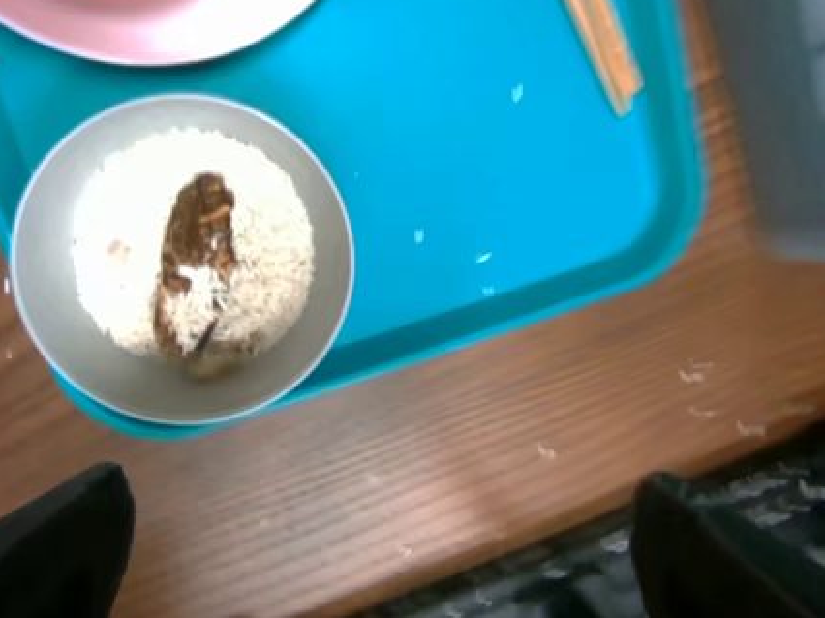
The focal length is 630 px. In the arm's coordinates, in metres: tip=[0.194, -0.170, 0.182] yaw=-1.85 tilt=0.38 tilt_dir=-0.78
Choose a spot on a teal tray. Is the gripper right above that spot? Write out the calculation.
Teal tray: pixel (549, 185)
Where the gripper would land: (306, 305)
Gap right in the image ≈ 0.114 m
Gap up in the image ≈ 0.051 m
Image right, in the arm's axes = (cos(yaw), sin(yaw)) = (cos(-1.85), sin(-1.85)) = (-0.276, -0.961)
Image up, in the arm's axes = (-sin(yaw), cos(yaw)) = (0.961, -0.276)
Move = gap right × image right + gap up × image up = 0.114 × (-0.276, -0.961) + 0.051 × (0.961, -0.276) = (0.018, -0.124) m
New position = tip + move = (0.194, -0.170) + (0.018, -0.124) = (0.212, -0.294) m
Length of the move = √(0.018² + (-0.124)²) = 0.125 m
Lined up (within 0.02 m)? 0.125 ≥ 0.02, so no
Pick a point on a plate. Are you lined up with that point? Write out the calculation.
Plate: pixel (204, 10)
Where the gripper would land: (306, 305)
Gap right in the image ≈ -0.039 m
Gap up in the image ≈ 0.118 m
Image right, in the arm's axes = (cos(yaw), sin(yaw)) = (cos(-1.85), sin(-1.85)) = (-0.276, -0.961)
Image up, in the arm's axes = (-sin(yaw), cos(yaw)) = (0.961, -0.276)
Move = gap right × image right + gap up × image up = -0.039 × (-0.276, -0.961) + 0.118 × (0.961, -0.276) = (0.124, 0.005) m
New position = tip + move = (0.194, -0.170) + (0.124, 0.005) = (0.318, -0.165) m
Length of the move = √(0.124² + 0.005²) = 0.124 m
Lined up (within 0.02 m)? 0.124 ≥ 0.02, so no
